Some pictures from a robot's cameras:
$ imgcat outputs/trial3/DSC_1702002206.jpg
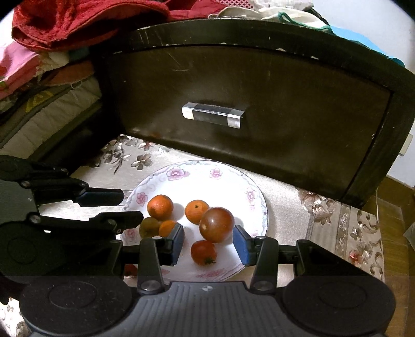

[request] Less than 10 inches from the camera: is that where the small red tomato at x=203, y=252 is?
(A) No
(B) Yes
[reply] B
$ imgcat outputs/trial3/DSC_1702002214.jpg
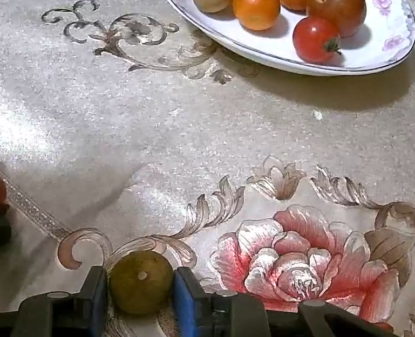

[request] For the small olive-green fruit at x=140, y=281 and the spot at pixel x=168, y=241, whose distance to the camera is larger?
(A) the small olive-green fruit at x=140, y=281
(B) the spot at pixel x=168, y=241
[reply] B
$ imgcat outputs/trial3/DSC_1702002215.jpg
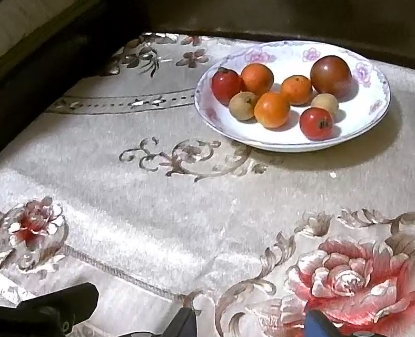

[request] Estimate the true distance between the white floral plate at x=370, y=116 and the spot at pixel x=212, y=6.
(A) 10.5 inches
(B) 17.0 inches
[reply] A
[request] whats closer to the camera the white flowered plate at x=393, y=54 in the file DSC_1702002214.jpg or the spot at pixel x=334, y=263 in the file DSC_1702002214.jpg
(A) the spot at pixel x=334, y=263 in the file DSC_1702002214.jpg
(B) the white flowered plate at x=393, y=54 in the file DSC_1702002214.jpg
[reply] A
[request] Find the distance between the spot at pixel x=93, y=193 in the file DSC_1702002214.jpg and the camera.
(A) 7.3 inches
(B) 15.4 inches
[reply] A
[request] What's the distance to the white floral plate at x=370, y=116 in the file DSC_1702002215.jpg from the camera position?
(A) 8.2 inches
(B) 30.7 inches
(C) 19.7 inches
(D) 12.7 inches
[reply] D
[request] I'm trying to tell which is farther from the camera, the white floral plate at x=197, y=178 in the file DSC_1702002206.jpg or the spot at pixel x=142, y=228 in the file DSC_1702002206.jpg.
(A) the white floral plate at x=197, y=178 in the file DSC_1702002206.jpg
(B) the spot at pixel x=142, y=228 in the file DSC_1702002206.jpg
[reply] A
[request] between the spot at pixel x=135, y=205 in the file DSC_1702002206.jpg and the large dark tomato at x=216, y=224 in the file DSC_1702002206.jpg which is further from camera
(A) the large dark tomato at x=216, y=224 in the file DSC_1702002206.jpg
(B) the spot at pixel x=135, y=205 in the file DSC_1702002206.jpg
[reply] B
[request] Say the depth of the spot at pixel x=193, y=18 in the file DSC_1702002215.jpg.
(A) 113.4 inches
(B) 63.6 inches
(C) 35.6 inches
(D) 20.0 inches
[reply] D
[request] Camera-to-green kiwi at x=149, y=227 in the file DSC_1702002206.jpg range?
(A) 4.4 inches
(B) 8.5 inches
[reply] B
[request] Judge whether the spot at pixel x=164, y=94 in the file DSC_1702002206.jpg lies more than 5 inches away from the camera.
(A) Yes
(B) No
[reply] A
